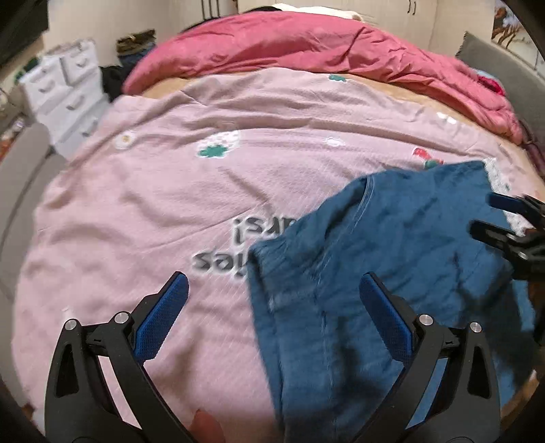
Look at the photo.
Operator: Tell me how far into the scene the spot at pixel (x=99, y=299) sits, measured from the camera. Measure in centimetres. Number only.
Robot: 13.4
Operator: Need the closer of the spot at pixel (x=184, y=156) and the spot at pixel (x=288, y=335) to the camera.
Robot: spot at pixel (x=288, y=335)
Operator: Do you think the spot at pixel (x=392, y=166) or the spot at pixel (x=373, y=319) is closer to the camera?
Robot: spot at pixel (x=373, y=319)
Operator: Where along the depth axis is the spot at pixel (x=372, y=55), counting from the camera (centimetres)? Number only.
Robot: 44.7
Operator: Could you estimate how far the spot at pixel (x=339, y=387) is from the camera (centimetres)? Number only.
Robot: 10.3
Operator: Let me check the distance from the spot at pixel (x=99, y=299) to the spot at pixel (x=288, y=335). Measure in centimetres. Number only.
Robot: 17.0
